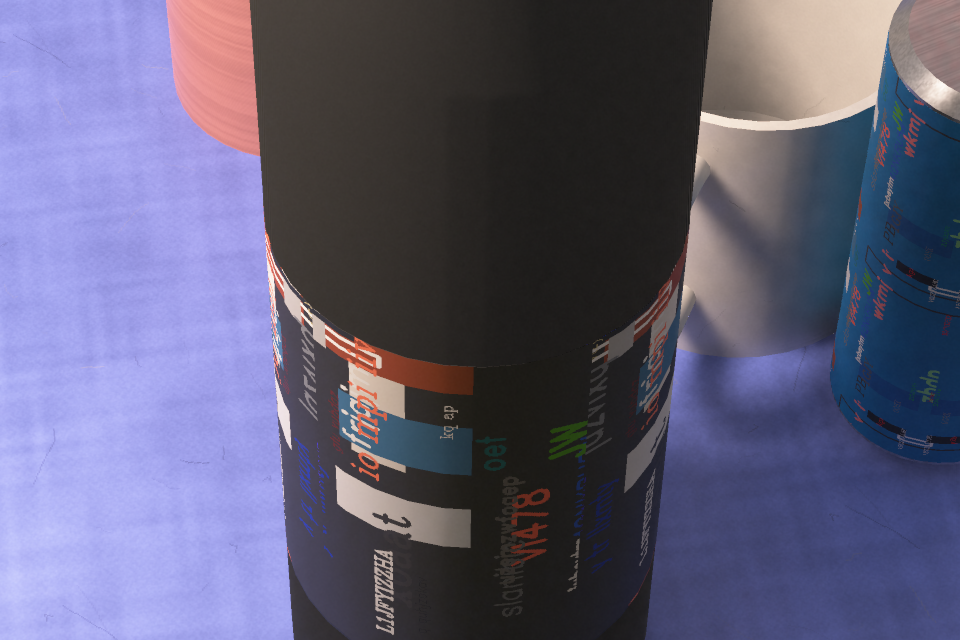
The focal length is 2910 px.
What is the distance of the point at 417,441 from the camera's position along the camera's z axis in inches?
23.41

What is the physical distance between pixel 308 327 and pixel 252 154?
233mm

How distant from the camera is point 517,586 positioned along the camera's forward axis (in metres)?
0.635

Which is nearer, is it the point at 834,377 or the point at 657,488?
the point at 657,488

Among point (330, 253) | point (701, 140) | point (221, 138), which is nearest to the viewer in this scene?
point (330, 253)

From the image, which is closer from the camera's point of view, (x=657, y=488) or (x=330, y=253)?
(x=330, y=253)

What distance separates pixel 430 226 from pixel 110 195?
280 millimetres

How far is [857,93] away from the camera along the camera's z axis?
792 mm

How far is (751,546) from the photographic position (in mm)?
734

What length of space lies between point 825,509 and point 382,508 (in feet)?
0.541

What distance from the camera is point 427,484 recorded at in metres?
0.605

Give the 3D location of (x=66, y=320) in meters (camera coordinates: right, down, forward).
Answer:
(-0.110, 0.000, 0.777)

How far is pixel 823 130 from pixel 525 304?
0.559ft

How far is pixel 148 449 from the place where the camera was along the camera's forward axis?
2.463ft

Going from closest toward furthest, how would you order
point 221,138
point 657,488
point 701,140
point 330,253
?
point 330,253, point 657,488, point 701,140, point 221,138

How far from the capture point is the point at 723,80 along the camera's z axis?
814mm

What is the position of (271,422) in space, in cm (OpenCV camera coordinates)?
(-5.4, 2.7, 75.7)

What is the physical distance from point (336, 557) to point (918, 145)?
0.162 meters

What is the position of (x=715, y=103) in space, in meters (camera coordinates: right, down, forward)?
(0.066, -0.061, 0.821)

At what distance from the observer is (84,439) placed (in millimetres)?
753

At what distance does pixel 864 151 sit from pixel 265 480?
173mm

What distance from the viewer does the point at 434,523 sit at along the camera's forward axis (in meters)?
0.616
